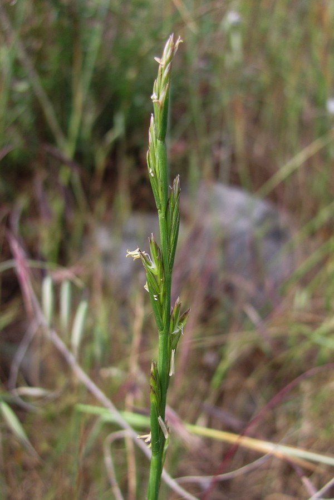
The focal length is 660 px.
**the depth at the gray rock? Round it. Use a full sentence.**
The gray rock lies at roughly 22 inches from the camera.

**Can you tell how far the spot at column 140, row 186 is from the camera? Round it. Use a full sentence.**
The spot at column 140, row 186 is at a depth of 23 inches.

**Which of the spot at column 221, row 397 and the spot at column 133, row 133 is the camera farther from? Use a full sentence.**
Between the spot at column 221, row 397 and the spot at column 133, row 133, the greater distance from the camera belongs to the spot at column 133, row 133.

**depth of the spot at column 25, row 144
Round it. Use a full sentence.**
From where the picture was taken, the spot at column 25, row 144 is about 20 inches away.

